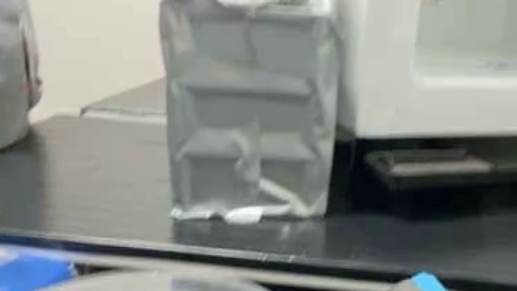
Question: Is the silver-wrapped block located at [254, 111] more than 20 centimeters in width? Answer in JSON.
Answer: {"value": false}

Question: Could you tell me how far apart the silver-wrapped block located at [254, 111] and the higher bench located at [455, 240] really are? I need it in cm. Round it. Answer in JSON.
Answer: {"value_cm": 13}

